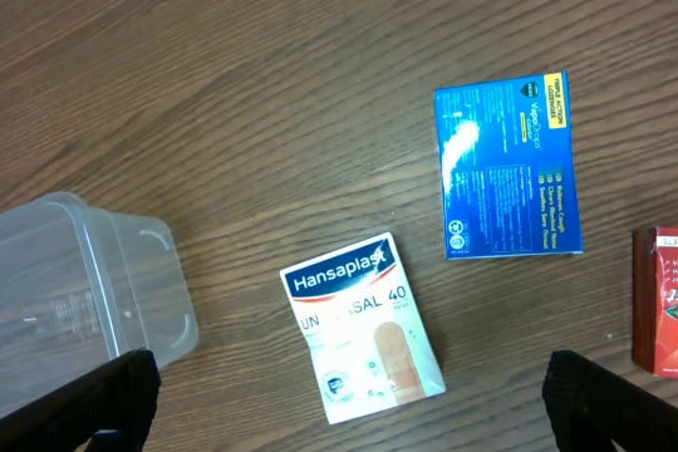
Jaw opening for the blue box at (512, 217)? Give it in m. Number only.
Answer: 0.078
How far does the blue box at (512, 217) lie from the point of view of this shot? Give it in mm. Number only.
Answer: 254
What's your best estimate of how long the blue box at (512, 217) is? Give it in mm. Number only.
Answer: 110
